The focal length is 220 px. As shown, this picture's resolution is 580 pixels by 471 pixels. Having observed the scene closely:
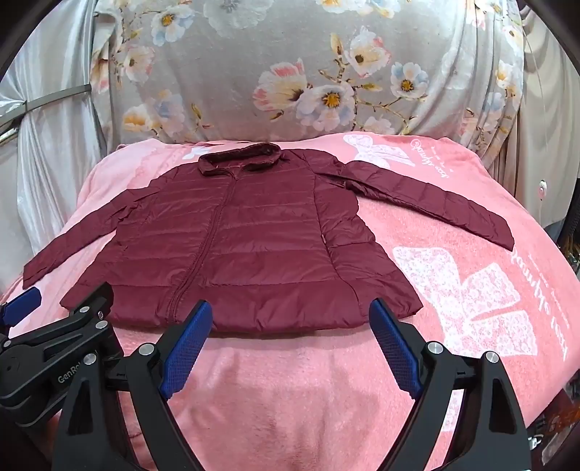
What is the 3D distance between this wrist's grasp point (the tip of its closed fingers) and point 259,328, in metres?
0.095

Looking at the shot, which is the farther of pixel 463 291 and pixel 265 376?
pixel 463 291

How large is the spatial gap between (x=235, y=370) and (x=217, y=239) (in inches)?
7.96

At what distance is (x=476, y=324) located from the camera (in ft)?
0.655

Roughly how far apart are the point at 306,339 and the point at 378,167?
0.469 m

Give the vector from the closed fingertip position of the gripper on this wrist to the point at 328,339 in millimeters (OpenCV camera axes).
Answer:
(38, 63, 86)

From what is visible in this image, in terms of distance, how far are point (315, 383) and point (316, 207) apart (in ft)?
0.949

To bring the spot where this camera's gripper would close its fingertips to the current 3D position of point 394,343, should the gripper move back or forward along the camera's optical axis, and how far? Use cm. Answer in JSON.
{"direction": "back", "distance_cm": 5.1}

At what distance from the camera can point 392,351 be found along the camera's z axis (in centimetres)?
8.0

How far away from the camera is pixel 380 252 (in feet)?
0.959

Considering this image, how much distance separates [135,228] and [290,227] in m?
0.320

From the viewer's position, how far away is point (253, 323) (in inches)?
8.17

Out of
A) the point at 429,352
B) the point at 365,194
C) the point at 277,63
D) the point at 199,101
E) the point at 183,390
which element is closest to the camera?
the point at 429,352

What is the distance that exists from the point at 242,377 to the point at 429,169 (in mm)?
715

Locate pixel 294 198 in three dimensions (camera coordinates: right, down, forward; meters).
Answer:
(0.006, -0.084, 0.423)

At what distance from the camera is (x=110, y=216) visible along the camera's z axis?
1.382 ft

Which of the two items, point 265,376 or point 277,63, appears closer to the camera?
point 265,376

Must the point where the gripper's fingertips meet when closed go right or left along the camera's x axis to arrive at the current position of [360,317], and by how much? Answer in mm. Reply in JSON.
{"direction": "right", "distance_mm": 67}

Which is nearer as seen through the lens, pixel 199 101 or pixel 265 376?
pixel 265 376

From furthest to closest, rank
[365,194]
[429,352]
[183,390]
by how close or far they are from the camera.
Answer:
1. [365,194]
2. [183,390]
3. [429,352]

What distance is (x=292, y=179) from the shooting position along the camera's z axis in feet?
1.623

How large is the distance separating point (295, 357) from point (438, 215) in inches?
14.69

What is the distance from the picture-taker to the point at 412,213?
388mm

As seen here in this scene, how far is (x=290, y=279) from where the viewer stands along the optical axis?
0.254 meters

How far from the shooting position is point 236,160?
0.607 meters

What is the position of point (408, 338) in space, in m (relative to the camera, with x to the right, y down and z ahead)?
(0.047, 0.038, 0.075)

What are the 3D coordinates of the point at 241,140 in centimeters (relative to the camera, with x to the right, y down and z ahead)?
(-18.5, -38.6, 76.7)
